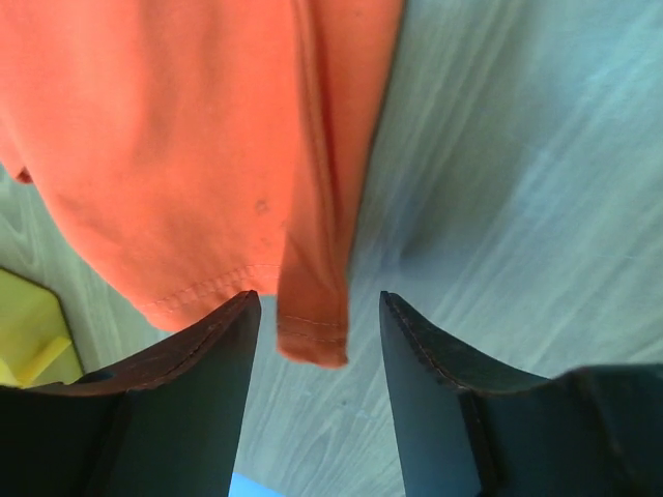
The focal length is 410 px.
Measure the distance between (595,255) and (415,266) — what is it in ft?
0.192

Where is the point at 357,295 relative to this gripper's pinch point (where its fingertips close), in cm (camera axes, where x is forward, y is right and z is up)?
(2.4, 1.6, -0.1)

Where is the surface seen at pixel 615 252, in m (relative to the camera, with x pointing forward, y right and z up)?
(0.125, 0.088, 0.001)

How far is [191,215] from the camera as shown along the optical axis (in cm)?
14.6

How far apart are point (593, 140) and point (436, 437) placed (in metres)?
0.089

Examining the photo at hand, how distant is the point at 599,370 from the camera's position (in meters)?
0.033

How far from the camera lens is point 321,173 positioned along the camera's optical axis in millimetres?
125

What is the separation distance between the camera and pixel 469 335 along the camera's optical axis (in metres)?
0.167

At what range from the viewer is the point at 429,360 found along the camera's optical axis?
82mm

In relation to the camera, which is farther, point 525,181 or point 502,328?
point 502,328

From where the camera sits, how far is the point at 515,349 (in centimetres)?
16.4

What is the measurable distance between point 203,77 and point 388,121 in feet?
0.186

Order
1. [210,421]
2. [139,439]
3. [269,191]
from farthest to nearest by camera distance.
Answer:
[269,191] > [210,421] > [139,439]

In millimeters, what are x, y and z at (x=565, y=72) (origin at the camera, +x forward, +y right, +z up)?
(100, 58, 45)

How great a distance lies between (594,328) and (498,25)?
10.9 centimetres

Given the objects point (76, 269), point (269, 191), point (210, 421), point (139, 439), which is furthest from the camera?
point (76, 269)

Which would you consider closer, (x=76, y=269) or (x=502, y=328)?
(x=502, y=328)

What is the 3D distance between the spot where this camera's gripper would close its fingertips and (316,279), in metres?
0.013

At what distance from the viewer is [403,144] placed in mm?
125

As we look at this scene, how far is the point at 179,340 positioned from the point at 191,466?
0.091 feet

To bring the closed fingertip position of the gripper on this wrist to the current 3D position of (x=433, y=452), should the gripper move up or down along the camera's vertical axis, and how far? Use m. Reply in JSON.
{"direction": "down", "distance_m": 0.020}

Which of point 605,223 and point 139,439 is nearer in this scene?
point 139,439

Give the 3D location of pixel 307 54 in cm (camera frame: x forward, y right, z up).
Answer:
(10.7, -0.7, 5.3)

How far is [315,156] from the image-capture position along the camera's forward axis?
122 millimetres

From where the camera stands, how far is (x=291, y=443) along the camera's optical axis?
0.955 ft

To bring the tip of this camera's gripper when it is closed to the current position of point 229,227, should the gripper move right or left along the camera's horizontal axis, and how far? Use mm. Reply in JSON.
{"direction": "left", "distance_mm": 34}

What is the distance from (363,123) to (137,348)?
0.773 ft
